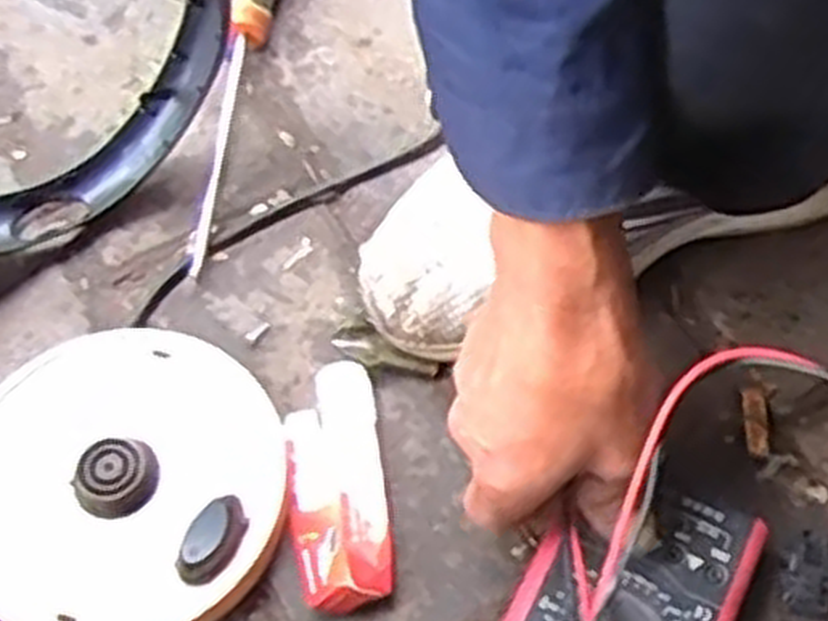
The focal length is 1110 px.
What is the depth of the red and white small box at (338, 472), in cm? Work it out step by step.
Opposite edges: (324, 365), (348, 613)
True size: about 11.1 cm
Size in pixels = sqrt((348 - 324)^2 + (613 - 365)^2) = 249 px
Distance from the camera = focal length * true size / size in pixels = 1110 * 11.1 / 249 = 49.5 cm
